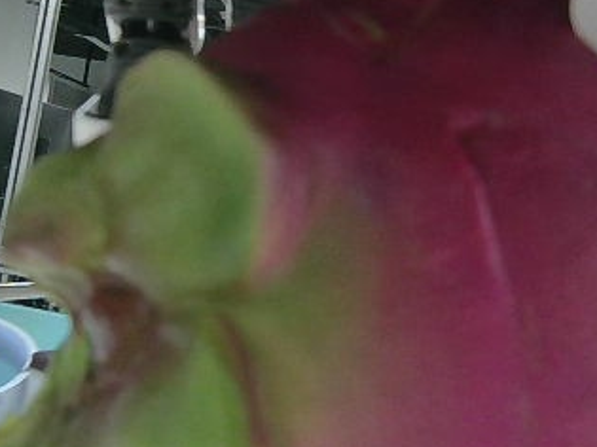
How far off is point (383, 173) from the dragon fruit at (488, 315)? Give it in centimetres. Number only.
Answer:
1.5
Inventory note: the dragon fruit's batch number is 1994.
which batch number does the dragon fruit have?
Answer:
Batch 1994
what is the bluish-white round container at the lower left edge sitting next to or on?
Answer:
It is by a flat teal surface.
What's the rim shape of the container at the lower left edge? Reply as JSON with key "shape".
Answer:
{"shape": "round"}
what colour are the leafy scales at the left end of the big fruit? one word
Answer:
Green
